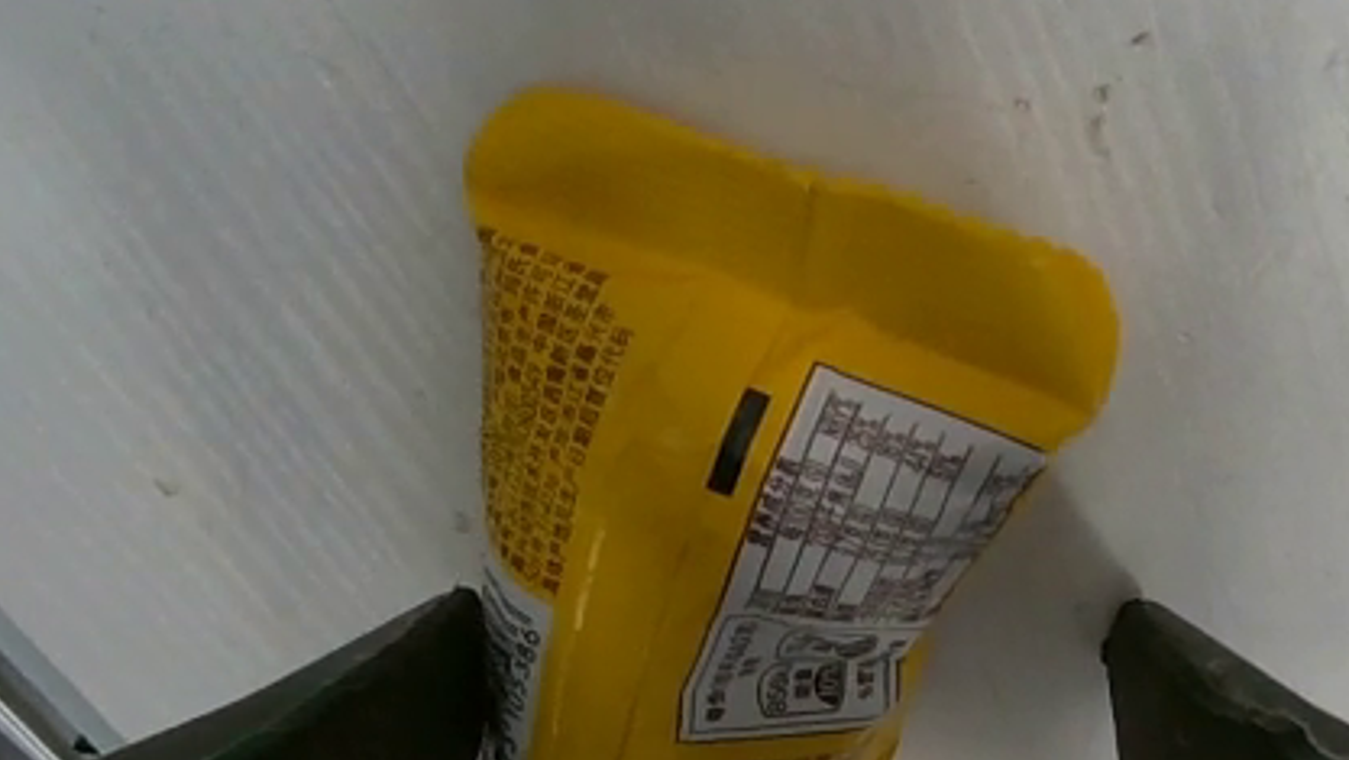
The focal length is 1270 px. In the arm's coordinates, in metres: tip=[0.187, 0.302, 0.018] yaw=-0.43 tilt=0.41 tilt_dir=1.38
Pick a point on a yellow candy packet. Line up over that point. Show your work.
Yellow candy packet: at (723, 632)
Spot straight below the gripper: (798, 629)
Gap right in the image ≈ -0.003 m
Gap up in the image ≈ 0.016 m
Image right, in the arm's axes = (cos(yaw), sin(yaw)) = (cos(-0.43), sin(-0.43)) = (0.909, -0.417)
Image up, in the arm's axes = (-sin(yaw), cos(yaw)) = (0.417, 0.909)
Move = gap right * image right + gap up * image up = -0.003 * (0.909, -0.417) + 0.016 * (0.417, 0.909) = (0.004, 0.016) m
Goal = tip + move = (0.187, 0.302) + (0.004, 0.016) = (0.191, 0.318) m
Length of the move = sqrt(0.004^2 + 0.016^2) = 0.016 m
Lined up to begin with (within 0.02 m)? 0.016 < 0.02, so yes
